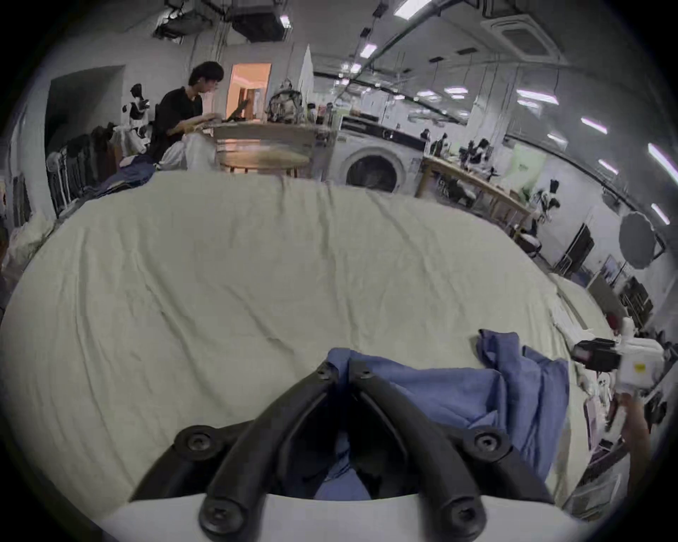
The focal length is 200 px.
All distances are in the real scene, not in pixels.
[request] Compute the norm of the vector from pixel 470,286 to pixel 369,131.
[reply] Roughly 107.2cm
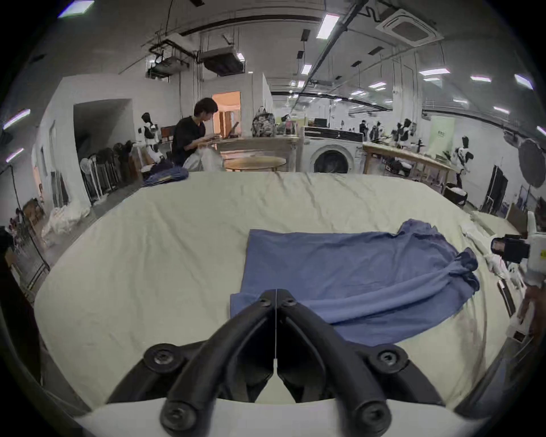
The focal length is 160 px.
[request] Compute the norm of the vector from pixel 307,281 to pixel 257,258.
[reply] Roughly 11.5cm
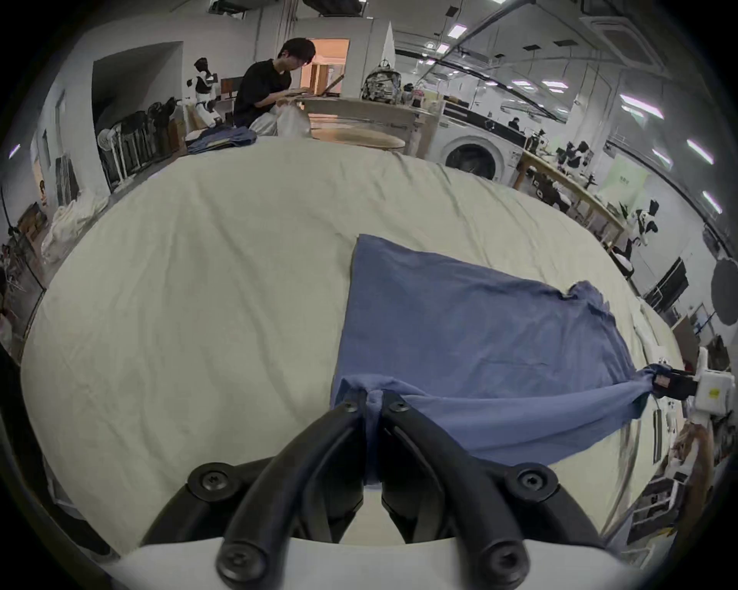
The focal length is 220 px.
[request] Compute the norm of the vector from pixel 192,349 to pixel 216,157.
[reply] Roughly 62.7cm
